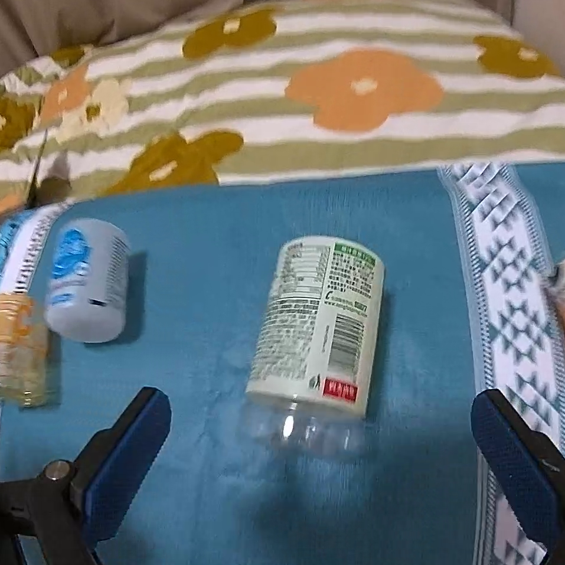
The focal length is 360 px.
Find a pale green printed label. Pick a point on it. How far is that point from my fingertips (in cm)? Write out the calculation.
Where the fingertips would meet: at (321, 390), depth ≈ 12.9 cm
Pale green printed label: at (320, 328), depth ≈ 16.4 cm
Forward = object depth - fingertip depth = 16.4 - 12.9 = 3.5 cm
Right of the fingertips ≈ 0.0 cm
Down from the fingertips ≈ -1.9 cm
Straight-line distance = sqrt(forward^2 + right^2 + down^2) = sqrt(3.5^2 + 0.0^2 + (-1.9)^2) = 4.0 cm
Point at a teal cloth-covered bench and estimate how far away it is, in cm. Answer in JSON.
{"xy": [211, 508], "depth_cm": 18.6}
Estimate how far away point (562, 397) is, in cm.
18.7
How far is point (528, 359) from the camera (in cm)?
20.2
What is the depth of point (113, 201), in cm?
31.0
